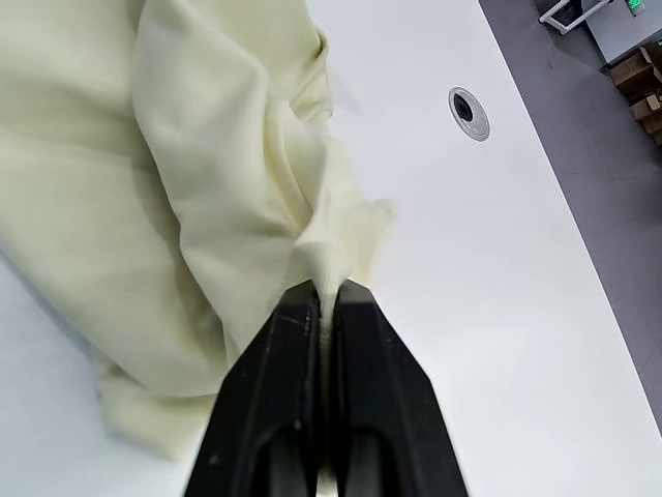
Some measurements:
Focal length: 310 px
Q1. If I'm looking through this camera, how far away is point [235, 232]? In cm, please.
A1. Looks like 12.2 cm.

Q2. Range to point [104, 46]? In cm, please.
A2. It's 13.8 cm away.

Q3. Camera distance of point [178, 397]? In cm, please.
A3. Maybe 11.8 cm.

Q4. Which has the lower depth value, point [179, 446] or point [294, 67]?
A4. Closer: point [179, 446]

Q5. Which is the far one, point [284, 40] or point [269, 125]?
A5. My answer is point [284, 40].

